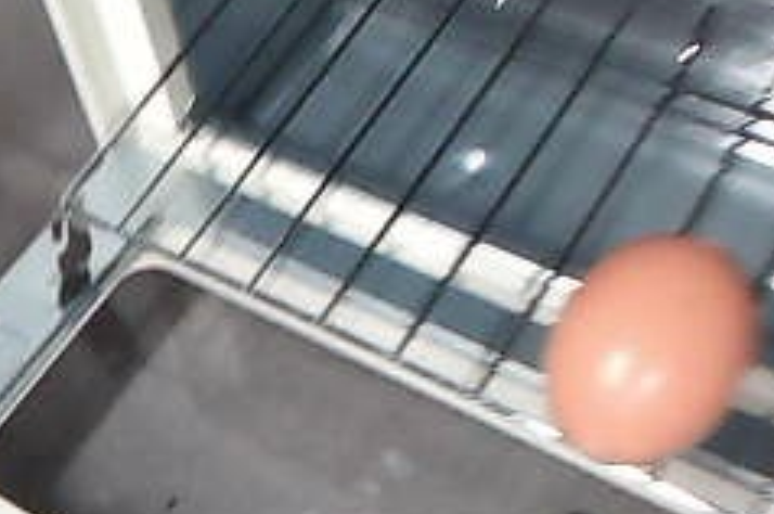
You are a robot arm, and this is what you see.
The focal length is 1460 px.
> The egg located at 652,349: how wide? (in centimetres) No need to be exact. Answer in JSON.
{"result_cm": 4}
> what is distance between the rack located at 427,99 and the egg located at 652,349
(in centimetres) No need to be exact. Answer in JSON.
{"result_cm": 18}
